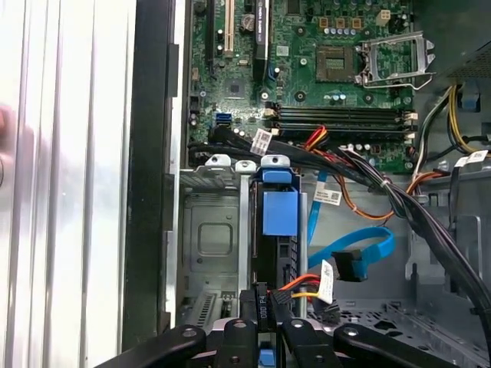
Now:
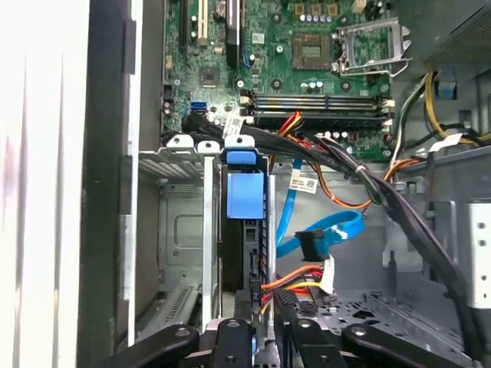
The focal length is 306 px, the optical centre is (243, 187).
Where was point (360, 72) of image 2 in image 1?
[383, 85]
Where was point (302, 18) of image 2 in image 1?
[326, 31]
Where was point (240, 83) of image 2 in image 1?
[264, 95]
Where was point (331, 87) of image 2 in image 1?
[353, 99]
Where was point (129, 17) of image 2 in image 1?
[172, 40]
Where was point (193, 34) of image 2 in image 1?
[219, 47]
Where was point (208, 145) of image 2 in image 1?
[244, 164]
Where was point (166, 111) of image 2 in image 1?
[193, 122]
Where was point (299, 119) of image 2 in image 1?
[325, 134]
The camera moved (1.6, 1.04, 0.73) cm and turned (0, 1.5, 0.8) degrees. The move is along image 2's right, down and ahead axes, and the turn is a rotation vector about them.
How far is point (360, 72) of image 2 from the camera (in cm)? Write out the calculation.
In image 1: (383, 85)
Lens distortion: small
Without the rotation = (383, 85) rotated by (0, -1.5, -0.8) degrees = (372, 84)
Disparity in x = 372 - 360 = 12 px
Pixels from centre = 372 - 243 = 129 px
Depth = (focal length × move right - pixels from centre × move ahead) / disparity = (306 × 1.6 - 129 × 0.73) / 12 = (489.6 - 94.17) / 12 = 395.43 / 12 = 33.0 cm
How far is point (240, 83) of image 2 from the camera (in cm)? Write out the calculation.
In image 1: (264, 95)
Lens distortion: small
Without the rotation = (264, 95) rotated by (0, -1.5, -0.8) degrees = (255, 95)
Disparity in x = 255 - 240 = 15 px
Pixels from centre = 255 - 243 = 12 px
Depth = (focal length × move right - pixels from centre × move ahead) / disparity = (306 × 1.6 - 12 × 0.73) / 15 = (489.6 - 8.76) / 15 = 480.84 / 15 = 32.1 cm
